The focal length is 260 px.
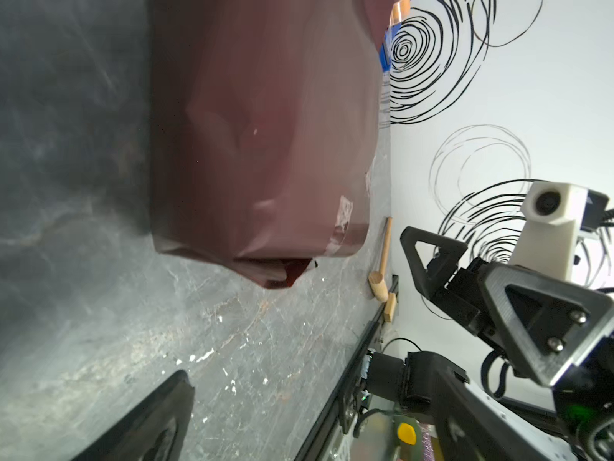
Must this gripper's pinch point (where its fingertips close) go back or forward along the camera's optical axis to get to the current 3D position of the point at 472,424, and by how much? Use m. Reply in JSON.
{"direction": "back", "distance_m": 0.026}

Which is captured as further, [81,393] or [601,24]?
[601,24]

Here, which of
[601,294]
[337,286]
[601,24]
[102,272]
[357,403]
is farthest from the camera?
[601,24]

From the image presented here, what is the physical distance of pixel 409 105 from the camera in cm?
61.1

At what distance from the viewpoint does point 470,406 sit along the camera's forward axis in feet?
0.234

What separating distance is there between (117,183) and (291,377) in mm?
227

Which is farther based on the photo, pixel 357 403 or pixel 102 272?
pixel 357 403

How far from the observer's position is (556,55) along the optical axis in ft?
1.549

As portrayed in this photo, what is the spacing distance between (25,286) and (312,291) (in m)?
0.233

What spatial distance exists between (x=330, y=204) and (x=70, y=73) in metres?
0.126

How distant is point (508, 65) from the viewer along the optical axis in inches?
20.01

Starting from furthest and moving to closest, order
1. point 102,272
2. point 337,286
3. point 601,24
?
1. point 601,24
2. point 337,286
3. point 102,272

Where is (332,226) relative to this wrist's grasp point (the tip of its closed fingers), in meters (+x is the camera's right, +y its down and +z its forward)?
(0.012, -0.054, 0.045)

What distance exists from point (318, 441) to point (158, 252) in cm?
30.8

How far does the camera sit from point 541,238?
0.707 ft

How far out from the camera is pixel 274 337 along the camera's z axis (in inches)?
9.44

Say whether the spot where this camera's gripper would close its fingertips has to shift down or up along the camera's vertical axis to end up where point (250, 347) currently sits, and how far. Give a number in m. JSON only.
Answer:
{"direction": "down", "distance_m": 0.039}

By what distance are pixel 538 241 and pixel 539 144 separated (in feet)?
1.403

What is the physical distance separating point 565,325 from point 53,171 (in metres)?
0.283

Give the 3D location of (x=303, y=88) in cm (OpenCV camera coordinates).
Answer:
(-0.1, -5.3, 10.4)

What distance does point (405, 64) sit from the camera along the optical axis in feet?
1.965

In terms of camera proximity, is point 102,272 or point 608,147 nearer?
point 102,272

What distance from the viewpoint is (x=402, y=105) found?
61.7 cm

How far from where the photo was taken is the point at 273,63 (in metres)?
0.096

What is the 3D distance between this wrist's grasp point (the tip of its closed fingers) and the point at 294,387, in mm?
205

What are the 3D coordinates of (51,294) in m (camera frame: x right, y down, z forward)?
(-0.106, 0.025, 0.109)

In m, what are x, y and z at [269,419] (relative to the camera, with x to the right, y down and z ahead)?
(-0.035, 0.164, 0.238)
